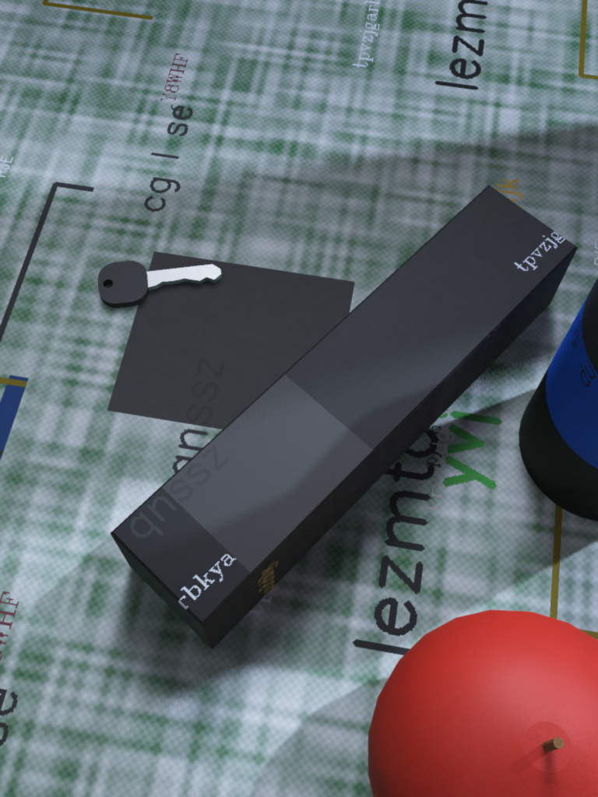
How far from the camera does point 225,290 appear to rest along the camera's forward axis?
14.35 inches

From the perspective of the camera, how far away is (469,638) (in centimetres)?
24.3

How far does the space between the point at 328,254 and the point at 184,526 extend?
5.67 inches

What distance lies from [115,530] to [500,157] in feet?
0.779

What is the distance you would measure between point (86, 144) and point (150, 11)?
0.281 feet

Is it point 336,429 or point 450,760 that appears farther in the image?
point 336,429

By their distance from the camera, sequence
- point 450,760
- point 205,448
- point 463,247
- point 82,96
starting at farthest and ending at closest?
point 82,96 → point 463,247 → point 205,448 → point 450,760

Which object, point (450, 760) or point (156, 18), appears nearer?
point (450, 760)

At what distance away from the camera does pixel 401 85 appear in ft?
1.358

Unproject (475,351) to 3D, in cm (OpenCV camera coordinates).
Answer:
(6.1, -1.6, 30.9)

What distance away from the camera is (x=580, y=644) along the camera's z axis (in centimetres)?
24.1

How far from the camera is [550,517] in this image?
32.4 cm

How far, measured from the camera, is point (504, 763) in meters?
0.219

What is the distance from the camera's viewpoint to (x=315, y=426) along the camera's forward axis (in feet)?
0.967

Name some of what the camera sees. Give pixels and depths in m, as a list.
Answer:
- key [142,281]: 0.362 m

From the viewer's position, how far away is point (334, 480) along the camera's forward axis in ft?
0.941

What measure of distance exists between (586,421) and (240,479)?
109 mm

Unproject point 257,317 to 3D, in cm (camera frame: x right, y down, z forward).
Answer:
(-1.7, -3.2, 35.9)
